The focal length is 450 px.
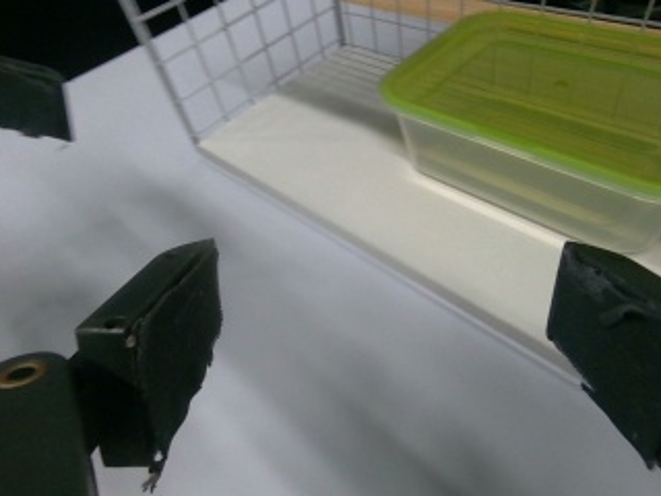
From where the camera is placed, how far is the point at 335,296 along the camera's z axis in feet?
0.734

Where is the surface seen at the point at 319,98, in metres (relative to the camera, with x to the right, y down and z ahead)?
(-0.008, -0.107, 0.320)

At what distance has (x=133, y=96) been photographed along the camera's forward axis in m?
0.400

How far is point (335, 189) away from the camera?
25.5 cm

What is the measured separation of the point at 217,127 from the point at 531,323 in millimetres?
241

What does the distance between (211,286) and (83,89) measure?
1.404 feet

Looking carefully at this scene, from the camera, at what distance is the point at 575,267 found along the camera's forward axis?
0.086 metres

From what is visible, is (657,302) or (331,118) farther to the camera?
(331,118)

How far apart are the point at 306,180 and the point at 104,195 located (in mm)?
151

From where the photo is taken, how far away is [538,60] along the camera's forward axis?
0.261m

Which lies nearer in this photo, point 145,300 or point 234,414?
point 145,300

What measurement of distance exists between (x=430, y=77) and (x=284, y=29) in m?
0.238

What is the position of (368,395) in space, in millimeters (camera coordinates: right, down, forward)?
(16, 62, 188)

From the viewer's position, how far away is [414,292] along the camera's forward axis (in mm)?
217

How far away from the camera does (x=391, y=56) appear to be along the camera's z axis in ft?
1.120

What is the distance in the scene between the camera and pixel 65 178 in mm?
333
